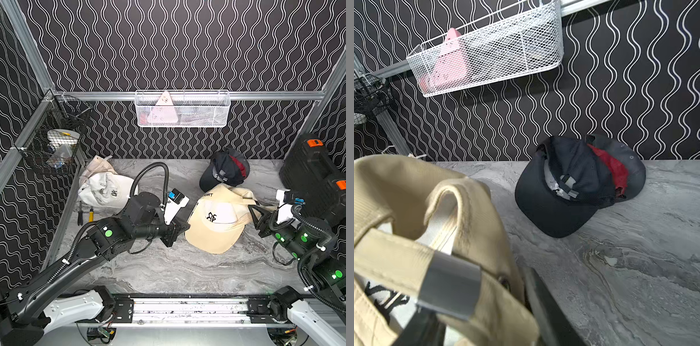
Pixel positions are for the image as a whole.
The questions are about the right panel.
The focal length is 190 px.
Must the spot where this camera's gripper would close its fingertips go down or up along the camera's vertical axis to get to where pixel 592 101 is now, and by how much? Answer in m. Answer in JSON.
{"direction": "up", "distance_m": 0.234}

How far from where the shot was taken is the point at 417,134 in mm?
811

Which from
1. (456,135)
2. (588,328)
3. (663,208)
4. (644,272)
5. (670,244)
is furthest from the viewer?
(456,135)

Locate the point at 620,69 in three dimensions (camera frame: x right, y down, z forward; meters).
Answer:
(0.222, -0.239, 0.526)

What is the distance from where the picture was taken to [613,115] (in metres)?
0.59

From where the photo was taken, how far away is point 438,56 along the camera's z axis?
45.3 cm

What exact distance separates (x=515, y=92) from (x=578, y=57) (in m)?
0.19

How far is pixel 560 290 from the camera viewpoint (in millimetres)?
393

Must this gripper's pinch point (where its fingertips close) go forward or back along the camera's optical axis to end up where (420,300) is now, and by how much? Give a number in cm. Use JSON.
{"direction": "back", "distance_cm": 3.6}

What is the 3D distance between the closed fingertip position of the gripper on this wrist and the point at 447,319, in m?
0.03

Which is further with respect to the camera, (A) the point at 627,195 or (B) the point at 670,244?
(A) the point at 627,195

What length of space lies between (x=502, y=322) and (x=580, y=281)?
376 millimetres

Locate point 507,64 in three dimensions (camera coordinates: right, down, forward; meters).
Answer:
(-0.048, -0.229, 0.434)

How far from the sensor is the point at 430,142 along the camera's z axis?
0.82m

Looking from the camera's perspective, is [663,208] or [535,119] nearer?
[663,208]

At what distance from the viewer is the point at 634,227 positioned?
0.47m

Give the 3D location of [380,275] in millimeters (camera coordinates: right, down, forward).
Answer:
(-63, 41, 73)

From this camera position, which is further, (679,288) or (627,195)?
(627,195)

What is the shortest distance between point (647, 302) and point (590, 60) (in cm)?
49.3

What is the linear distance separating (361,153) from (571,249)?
85.5 centimetres

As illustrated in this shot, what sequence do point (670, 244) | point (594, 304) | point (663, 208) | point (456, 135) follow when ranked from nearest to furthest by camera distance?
point (594, 304)
point (670, 244)
point (663, 208)
point (456, 135)

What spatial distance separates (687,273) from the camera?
0.40 metres

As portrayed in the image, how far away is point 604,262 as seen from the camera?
423 mm

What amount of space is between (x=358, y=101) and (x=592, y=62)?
0.84m

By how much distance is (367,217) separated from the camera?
8.9cm

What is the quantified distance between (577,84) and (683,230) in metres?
0.39

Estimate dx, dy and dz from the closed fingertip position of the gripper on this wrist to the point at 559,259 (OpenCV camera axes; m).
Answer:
(0.081, 0.123, 0.343)
